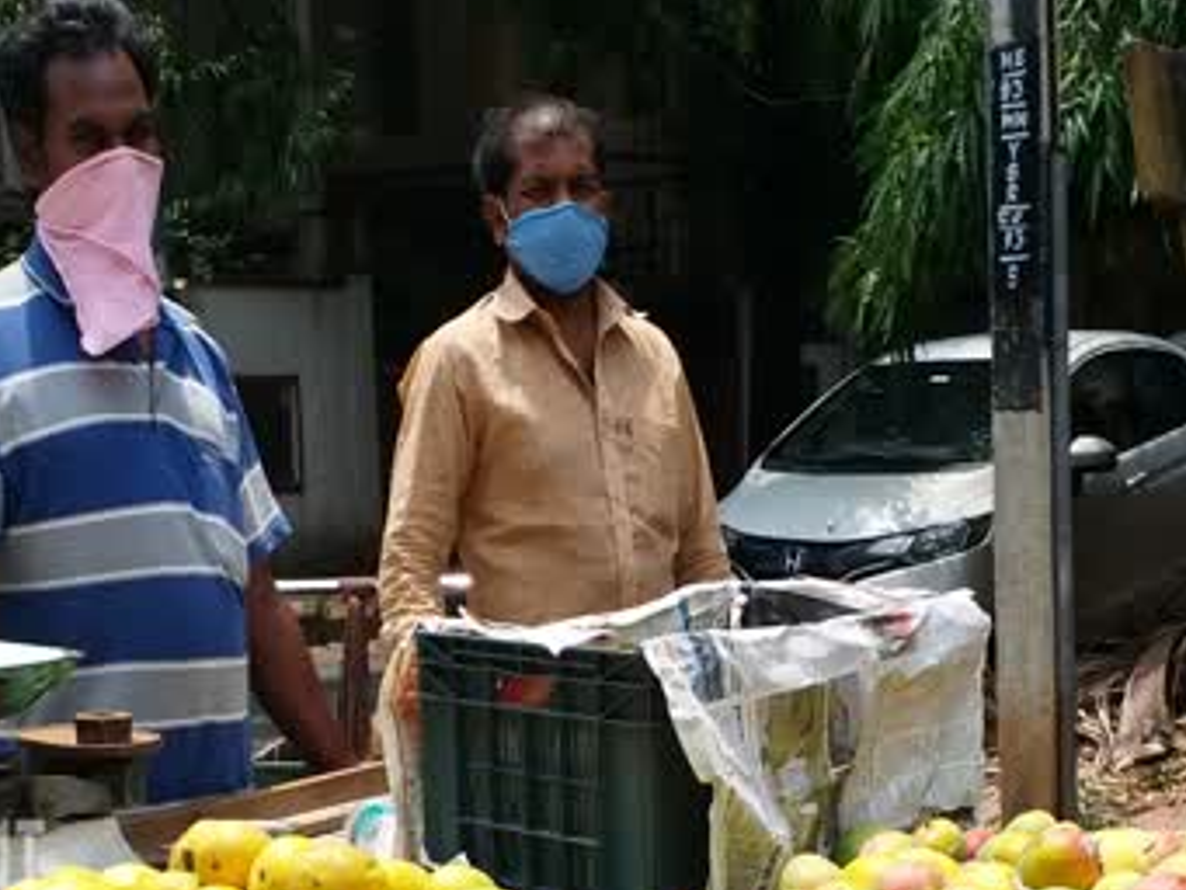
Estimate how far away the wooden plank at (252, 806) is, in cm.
341.0
